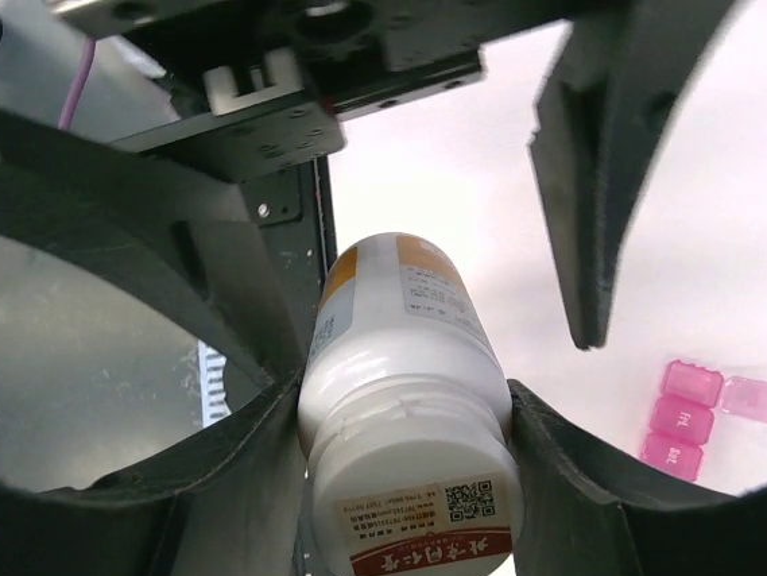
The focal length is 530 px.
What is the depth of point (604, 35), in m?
0.097
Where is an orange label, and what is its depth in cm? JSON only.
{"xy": [345, 266], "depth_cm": 16.3}
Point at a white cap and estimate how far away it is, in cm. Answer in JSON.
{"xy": [419, 498], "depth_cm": 9.3}
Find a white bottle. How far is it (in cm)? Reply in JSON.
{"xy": [405, 405], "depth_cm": 9.7}
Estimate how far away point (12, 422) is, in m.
0.527
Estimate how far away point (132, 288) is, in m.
0.119
